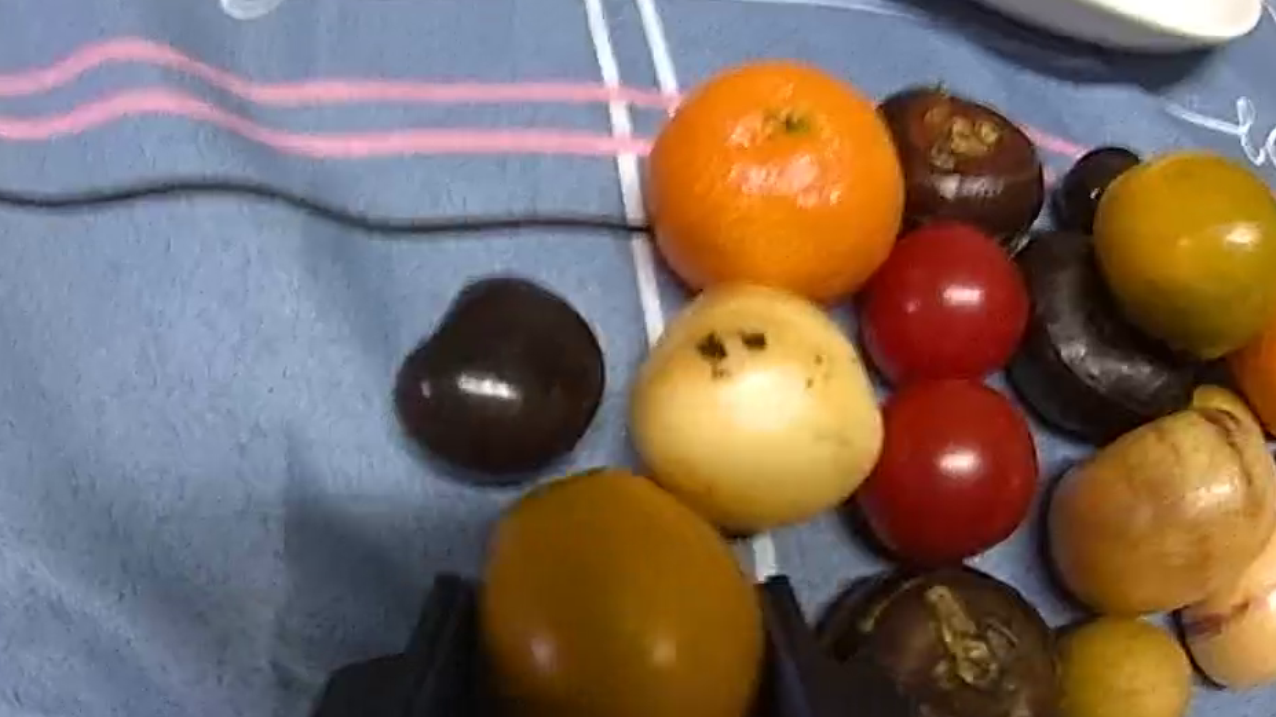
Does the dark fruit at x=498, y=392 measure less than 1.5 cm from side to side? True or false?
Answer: False
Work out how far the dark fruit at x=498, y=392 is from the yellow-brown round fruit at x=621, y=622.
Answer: Roughly 4.0 cm
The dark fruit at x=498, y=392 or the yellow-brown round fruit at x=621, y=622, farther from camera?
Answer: The dark fruit
